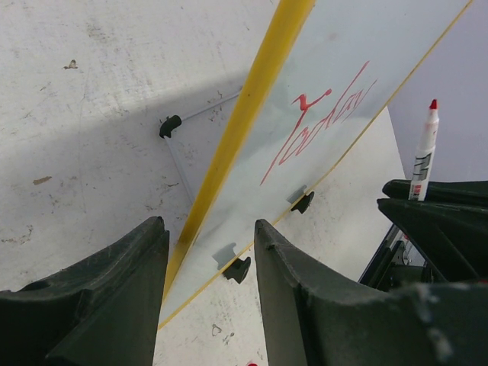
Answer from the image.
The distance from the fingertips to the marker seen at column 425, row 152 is 15 centimeters.
